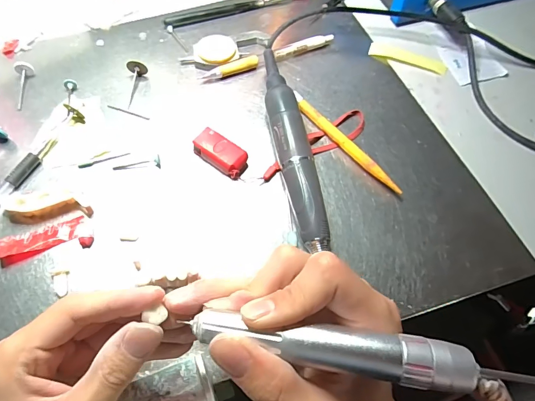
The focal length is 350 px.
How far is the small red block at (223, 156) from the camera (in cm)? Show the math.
Edge pixels: (196, 136), (245, 170)
Actual span across the line of sight ≈ 4.9 cm
Apparent span = √((245 − 196)² + (170 − 136)²) = 60 px
Distance = focal length × actual span / apparent span = 350 × 4.9 / 60 = 28.6 cm
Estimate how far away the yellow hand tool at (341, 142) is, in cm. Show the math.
Edge pixels: (295, 96), (402, 193)
Actual span across the line of sight ≈ 12.2 cm
Apparent span = √((402 − 295)² + (193 − 96)²) = 144 px
Distance = focal length × actual span / apparent span = 350 × 12.2 / 144 = 29.7 cm
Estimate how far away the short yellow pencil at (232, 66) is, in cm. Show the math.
Edge pixels: (198, 78), (258, 59)
Actual span across the line of sight ≈ 6.2 cm
Apparent span = √((258 − 198)² + (78 − 59)²) = 63 px
Distance = focal length × actual span / apparent span = 350 × 6.2 / 63 = 34.4 cm
